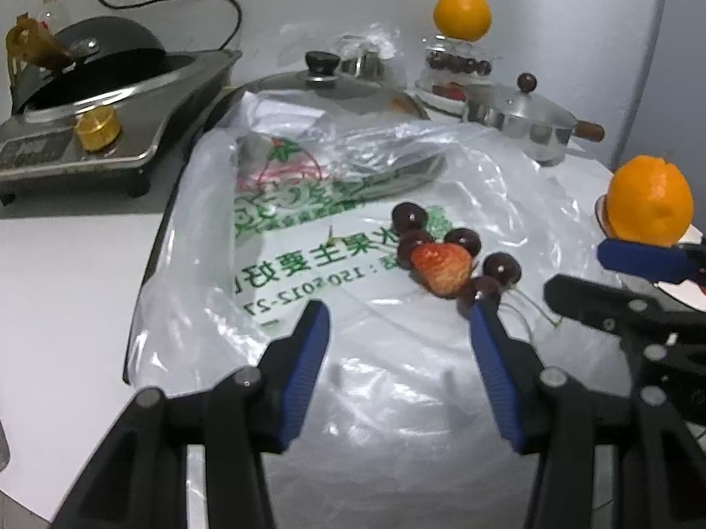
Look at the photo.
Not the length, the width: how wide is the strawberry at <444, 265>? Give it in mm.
About 33 millimeters across.
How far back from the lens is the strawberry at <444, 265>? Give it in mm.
212 millimeters, roughly.
